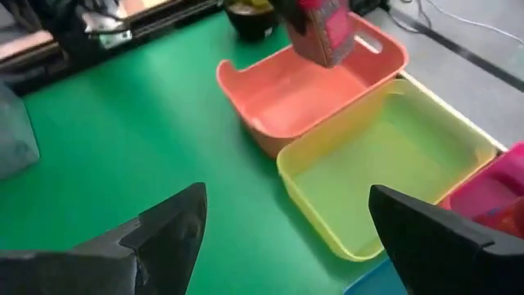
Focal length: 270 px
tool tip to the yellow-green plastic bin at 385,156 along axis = 207mm.
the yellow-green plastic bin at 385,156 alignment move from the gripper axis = Right 136mm, down 68mm.
